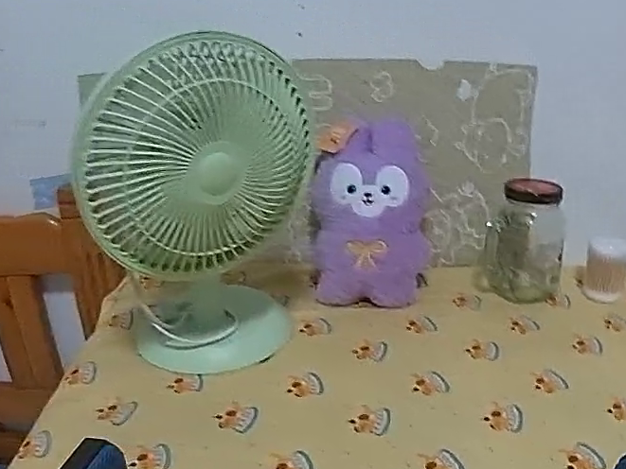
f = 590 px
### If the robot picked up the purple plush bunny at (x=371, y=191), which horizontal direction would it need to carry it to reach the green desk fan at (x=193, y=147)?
left

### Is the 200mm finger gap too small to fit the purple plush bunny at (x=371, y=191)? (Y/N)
N

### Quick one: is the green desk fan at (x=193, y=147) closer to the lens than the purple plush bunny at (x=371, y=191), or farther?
closer

